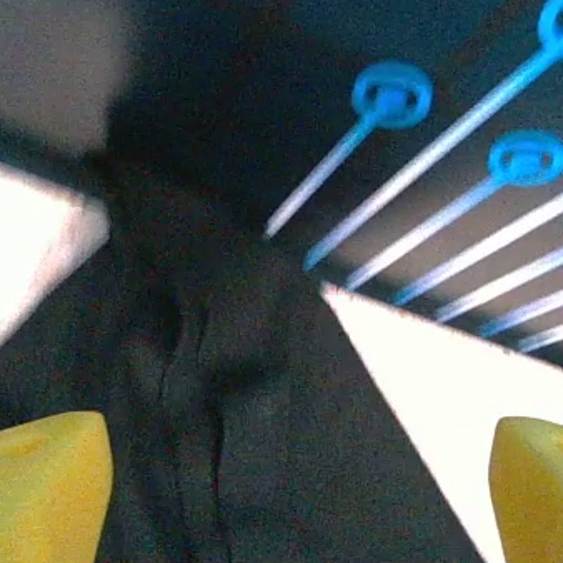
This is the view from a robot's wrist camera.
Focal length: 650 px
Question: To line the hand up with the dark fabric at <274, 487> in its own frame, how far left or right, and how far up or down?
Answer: left: 0.3 inches, then down: 3.1 inches

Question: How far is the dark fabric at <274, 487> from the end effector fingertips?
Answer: ~3.9 inches

